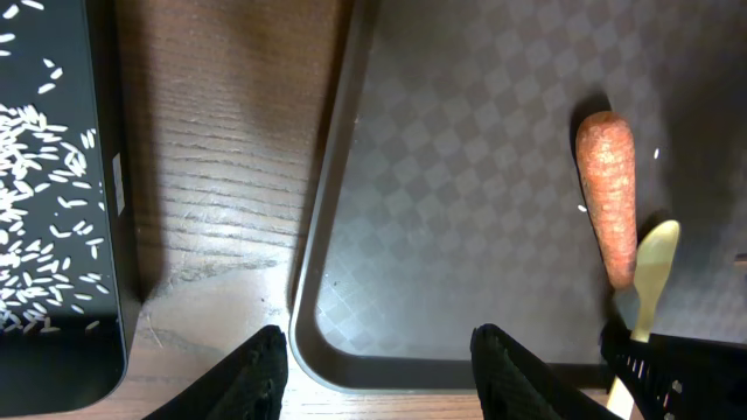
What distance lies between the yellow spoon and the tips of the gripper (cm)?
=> 24
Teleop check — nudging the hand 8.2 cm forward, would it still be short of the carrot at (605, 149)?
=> Yes.
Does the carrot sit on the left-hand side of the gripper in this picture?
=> No.
